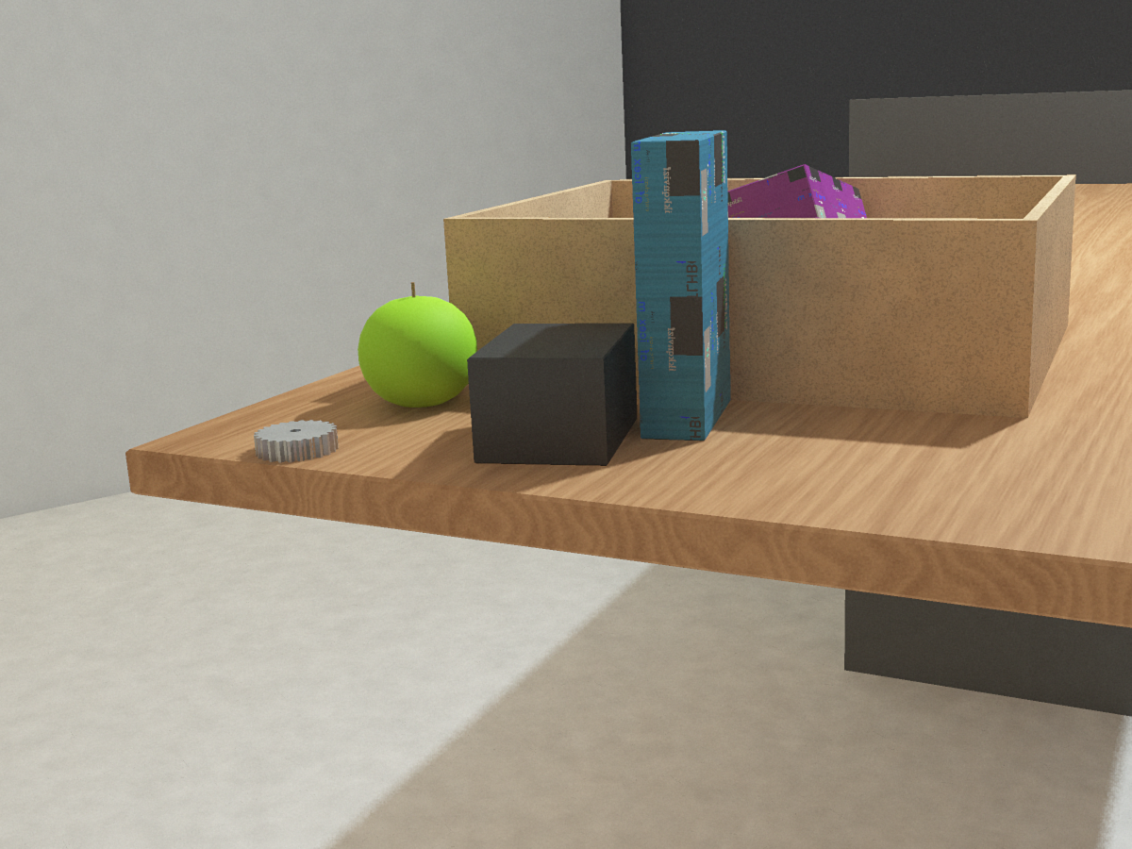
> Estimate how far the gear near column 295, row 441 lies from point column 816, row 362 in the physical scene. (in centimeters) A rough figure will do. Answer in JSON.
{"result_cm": 33}
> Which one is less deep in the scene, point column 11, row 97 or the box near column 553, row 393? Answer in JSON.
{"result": "box near column 553, row 393"}
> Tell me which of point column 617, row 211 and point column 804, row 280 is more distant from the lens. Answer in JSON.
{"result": "point column 617, row 211"}
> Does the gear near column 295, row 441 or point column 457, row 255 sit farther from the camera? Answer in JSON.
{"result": "point column 457, row 255"}
